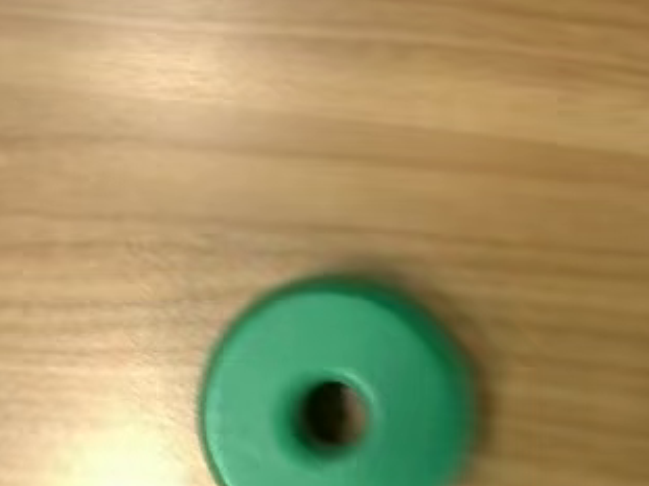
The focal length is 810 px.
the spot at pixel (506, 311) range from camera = 176 mm
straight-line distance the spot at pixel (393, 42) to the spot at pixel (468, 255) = 50 mm
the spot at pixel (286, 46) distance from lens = 190 mm
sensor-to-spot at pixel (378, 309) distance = 162 mm
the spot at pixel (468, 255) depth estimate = 178 mm
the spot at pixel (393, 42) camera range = 186 mm
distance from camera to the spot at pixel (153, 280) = 192 mm
